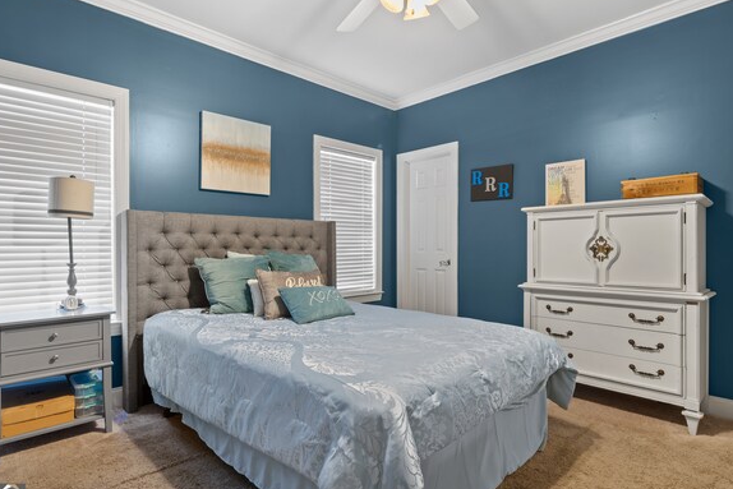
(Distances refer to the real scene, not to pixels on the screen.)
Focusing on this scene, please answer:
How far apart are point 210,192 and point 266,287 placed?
3.80 ft

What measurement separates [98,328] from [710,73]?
14.3 feet

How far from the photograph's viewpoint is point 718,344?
9.46 feet

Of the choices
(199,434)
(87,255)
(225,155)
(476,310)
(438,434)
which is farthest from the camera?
(476,310)

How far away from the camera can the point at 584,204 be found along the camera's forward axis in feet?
9.79

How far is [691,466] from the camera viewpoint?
2186 millimetres

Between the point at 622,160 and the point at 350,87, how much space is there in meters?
2.63

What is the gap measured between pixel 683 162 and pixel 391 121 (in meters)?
2.86

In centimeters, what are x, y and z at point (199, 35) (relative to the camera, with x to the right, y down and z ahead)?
(-133, -166, 315)

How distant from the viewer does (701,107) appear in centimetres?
291

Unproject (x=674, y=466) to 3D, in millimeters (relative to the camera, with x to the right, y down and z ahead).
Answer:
(1592, 1148, 2179)

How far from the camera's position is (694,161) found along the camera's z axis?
294 centimetres

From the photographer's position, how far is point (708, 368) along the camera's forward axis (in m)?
2.90

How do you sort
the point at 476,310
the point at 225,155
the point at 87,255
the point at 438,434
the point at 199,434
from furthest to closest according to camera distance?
1. the point at 476,310
2. the point at 225,155
3. the point at 87,255
4. the point at 199,434
5. the point at 438,434

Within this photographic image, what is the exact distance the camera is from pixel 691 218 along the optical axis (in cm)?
258

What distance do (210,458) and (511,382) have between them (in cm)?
159

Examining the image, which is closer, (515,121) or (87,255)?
(87,255)

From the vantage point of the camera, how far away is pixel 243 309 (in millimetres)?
2712

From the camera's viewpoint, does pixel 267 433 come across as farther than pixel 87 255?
No

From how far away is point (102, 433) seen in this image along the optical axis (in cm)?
239

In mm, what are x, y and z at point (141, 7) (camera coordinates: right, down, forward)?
(-1615, -1701, 2823)

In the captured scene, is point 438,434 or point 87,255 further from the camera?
point 87,255

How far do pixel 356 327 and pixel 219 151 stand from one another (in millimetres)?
1966
